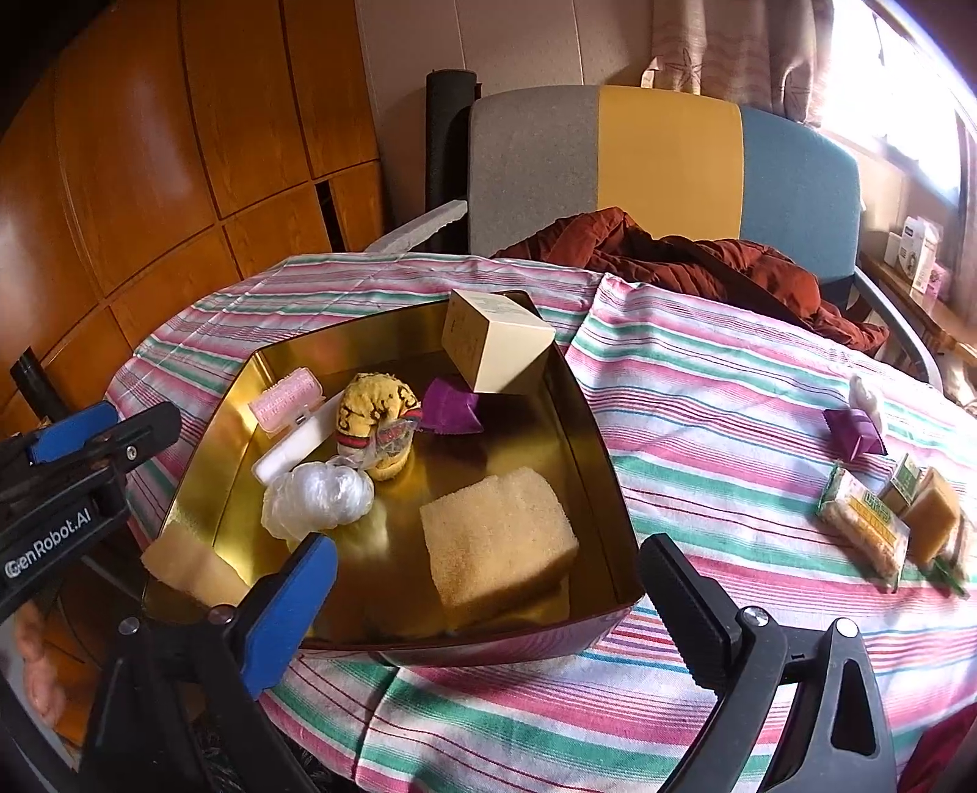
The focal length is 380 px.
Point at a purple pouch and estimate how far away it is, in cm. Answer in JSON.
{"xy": [452, 405], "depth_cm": 25.6}
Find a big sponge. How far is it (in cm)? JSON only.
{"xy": [498, 537], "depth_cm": 16.4}
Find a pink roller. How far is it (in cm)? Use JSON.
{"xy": [287, 394], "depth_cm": 29.1}
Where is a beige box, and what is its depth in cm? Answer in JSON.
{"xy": [494, 344], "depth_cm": 23.8}
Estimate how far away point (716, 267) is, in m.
0.458
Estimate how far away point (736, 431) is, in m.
0.249
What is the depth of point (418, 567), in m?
0.205
